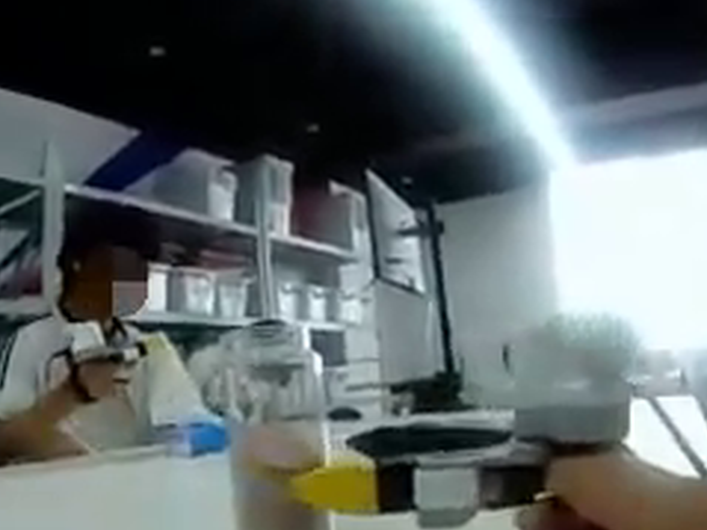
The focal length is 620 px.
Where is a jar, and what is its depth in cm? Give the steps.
Pixel: (273, 371)
Endpoints: (231, 440), (323, 434)
Span in the image = √((323 − 231)² + (440 − 434)²) = 92 px
Real span ≈ 6.6 cm
Depth = focal length × real span ÷ span in the image = 620 × 6.6 ÷ 92 = 44.5 cm
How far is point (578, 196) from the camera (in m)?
5.092
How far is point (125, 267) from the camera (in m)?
1.404
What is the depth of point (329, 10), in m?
3.054
